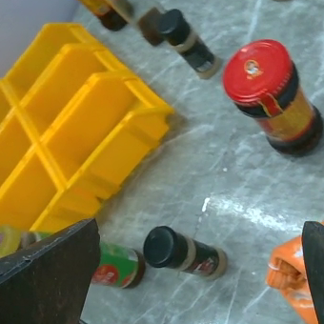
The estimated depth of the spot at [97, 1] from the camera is 0.688 metres.
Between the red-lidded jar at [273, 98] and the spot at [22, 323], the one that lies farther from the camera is the red-lidded jar at [273, 98].
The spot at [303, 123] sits 0.373 metres from the camera.
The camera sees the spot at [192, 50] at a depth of 0.509 metres.
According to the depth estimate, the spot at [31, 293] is 0.100 metres from the camera.
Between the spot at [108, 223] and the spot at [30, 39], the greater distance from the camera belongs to the spot at [30, 39].
